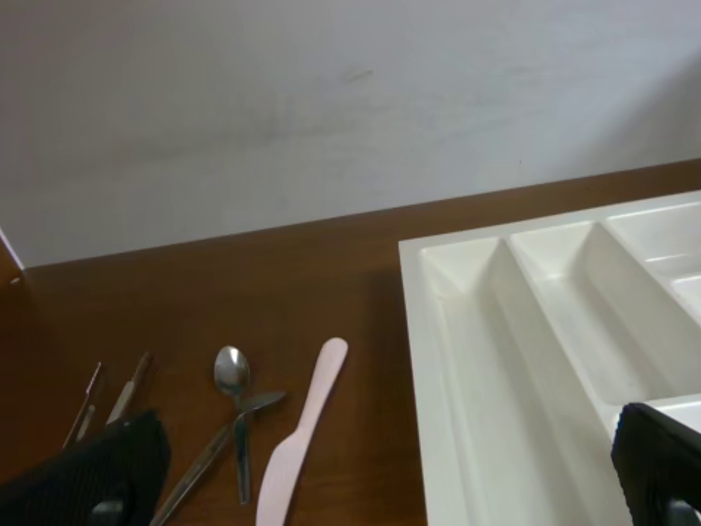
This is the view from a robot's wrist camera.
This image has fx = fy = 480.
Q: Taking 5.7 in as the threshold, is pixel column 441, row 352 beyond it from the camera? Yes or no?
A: Yes
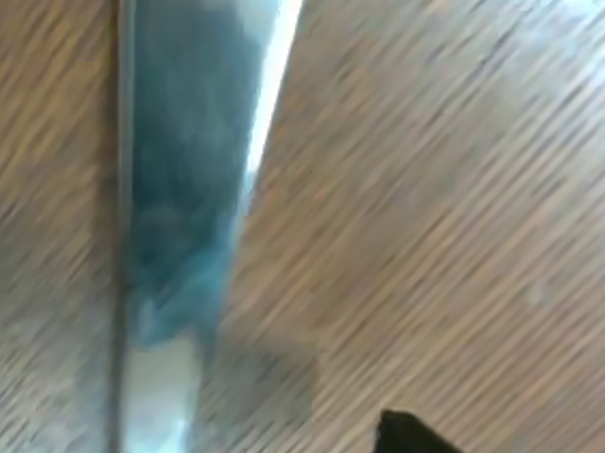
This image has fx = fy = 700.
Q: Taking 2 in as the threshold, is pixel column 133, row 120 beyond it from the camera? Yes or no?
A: Yes
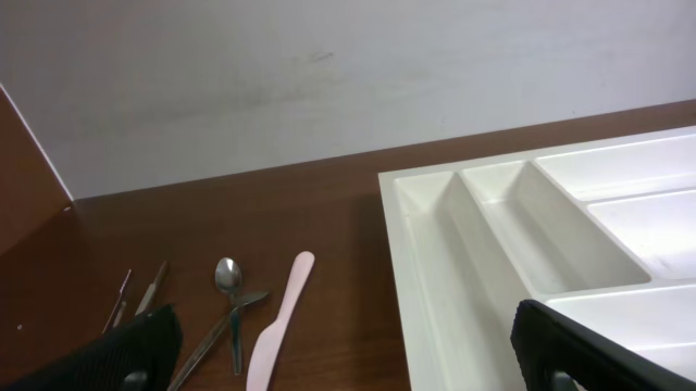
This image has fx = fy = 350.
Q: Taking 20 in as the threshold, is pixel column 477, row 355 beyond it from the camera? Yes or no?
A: No
